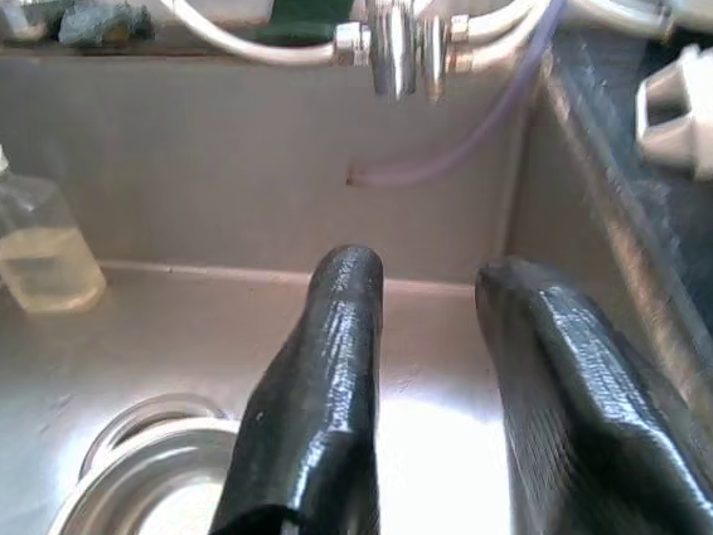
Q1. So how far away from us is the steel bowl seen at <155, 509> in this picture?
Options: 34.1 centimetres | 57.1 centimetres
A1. 34.1 centimetres

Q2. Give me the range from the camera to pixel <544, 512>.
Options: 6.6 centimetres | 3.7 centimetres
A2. 6.6 centimetres

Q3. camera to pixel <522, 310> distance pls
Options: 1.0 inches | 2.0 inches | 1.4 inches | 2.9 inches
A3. 2.9 inches

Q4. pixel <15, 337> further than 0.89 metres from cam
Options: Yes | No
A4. No

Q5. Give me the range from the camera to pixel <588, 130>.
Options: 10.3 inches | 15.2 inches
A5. 10.3 inches

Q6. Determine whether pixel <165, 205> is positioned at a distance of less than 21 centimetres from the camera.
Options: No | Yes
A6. No

